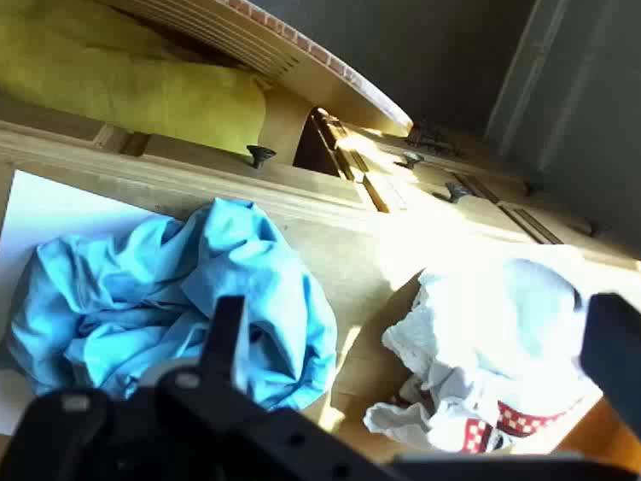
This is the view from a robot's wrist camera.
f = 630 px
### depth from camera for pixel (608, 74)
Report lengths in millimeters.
1025 mm from the camera.

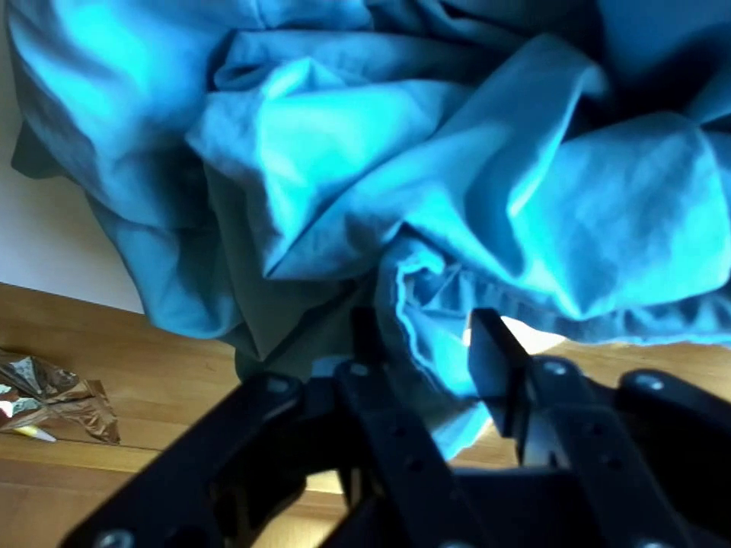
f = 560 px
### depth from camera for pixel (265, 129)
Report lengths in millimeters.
132 mm from the camera.

